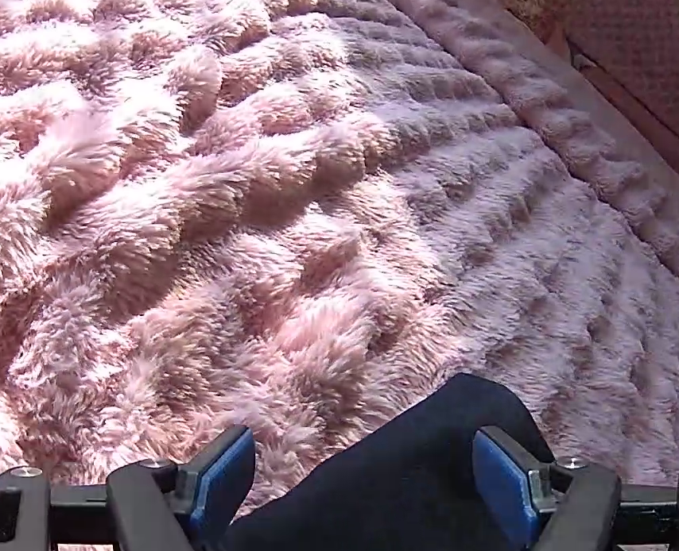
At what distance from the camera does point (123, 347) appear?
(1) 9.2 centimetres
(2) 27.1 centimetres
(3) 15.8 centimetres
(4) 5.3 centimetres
(2) 27.1 centimetres

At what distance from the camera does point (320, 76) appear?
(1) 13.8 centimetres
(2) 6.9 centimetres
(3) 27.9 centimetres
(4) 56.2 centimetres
(4) 56.2 centimetres

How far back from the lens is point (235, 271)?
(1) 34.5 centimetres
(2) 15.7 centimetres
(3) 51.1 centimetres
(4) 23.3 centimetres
(1) 34.5 centimetres

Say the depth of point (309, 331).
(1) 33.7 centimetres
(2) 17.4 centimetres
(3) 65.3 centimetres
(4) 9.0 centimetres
(1) 33.7 centimetres

